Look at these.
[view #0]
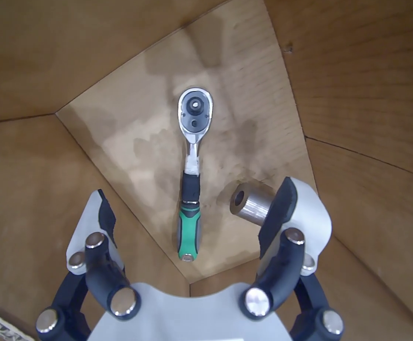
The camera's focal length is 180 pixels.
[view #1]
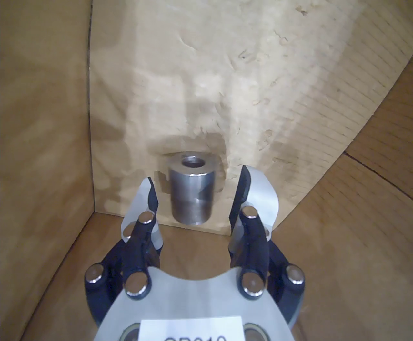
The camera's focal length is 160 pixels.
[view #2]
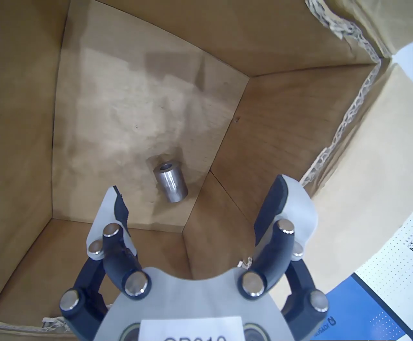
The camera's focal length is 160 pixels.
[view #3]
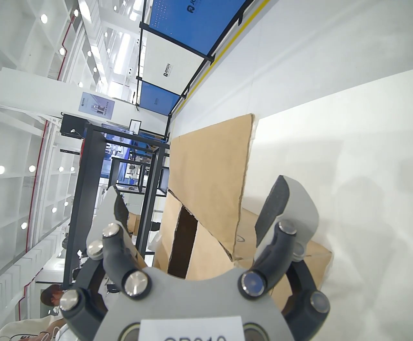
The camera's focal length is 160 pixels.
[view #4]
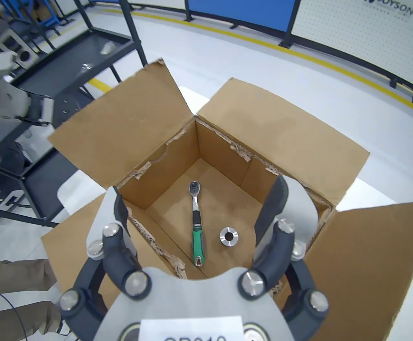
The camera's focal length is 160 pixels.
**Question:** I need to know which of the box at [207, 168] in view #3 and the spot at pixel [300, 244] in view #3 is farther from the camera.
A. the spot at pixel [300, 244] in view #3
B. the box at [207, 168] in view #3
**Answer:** B. the box at [207, 168] in view #3

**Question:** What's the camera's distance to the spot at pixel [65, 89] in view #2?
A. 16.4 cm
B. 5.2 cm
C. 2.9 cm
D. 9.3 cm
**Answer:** A. 16.4 cm

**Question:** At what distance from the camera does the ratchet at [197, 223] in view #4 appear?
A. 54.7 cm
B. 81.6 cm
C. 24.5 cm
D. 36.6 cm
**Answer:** D. 36.6 cm

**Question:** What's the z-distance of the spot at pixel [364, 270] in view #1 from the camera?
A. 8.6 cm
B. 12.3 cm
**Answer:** B. 12.3 cm

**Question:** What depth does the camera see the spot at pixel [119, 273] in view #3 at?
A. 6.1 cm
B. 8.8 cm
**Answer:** A. 6.1 cm

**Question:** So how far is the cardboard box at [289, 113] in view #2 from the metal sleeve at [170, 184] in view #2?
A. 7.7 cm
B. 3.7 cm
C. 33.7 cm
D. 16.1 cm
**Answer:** D. 16.1 cm

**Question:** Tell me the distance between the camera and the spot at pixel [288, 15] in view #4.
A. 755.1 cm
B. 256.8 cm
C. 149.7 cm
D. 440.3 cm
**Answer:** C. 149.7 cm

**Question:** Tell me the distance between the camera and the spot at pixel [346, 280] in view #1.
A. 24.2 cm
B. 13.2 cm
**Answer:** B. 13.2 cm

